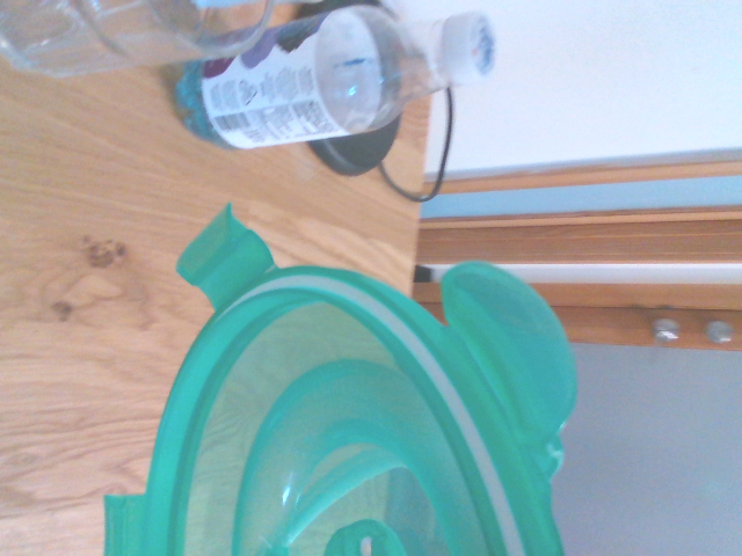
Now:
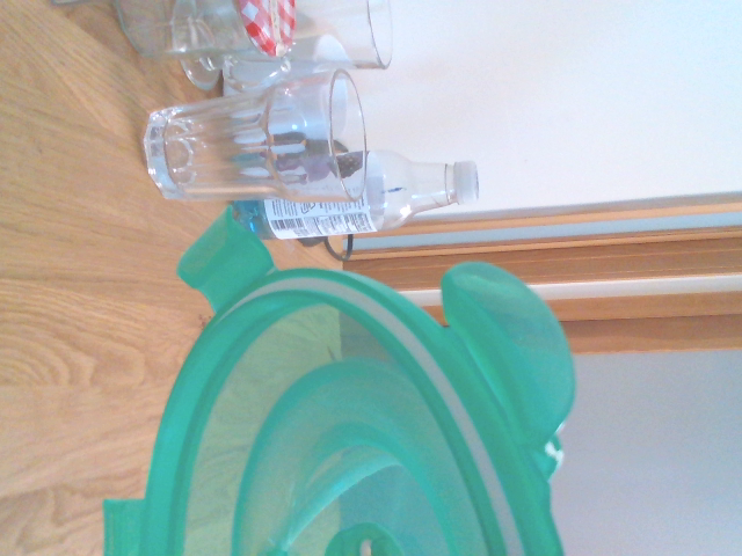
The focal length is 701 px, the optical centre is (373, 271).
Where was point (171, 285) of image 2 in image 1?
[19, 187]
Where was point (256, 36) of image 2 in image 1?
out of view
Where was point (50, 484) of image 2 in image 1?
out of view
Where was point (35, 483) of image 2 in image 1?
out of view
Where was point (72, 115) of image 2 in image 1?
out of view
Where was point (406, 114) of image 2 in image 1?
out of view
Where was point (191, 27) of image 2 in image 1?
out of view
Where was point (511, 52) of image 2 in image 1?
out of view
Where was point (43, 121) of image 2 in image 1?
out of view
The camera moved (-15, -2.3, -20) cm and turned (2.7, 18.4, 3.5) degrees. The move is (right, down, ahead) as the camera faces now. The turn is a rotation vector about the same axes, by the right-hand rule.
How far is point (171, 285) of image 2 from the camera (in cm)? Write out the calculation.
Same point in image 1: (19, 187)
Lens distortion: small
Corrected for the turn = (19, 187) rotated by (-2.7, -18.4, -3.5) degrees = (-335, 238)
Shift in x = -335 − 171 = -506 px
Pixels from centre = -335 − 373 = -708 px
Depth = (focal length × move right − pixels from centre × move ahead) / shift = (701 × (-15) − (-708) × (-20)) / (-506) = (-10515 − 14160) / (-506) = -24675 / (-506) = 48.8 cm
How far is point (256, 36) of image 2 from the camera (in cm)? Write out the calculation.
Same point in image 1: out of view, so can't triangulate
Depth by eye ≈ 42.6 cm
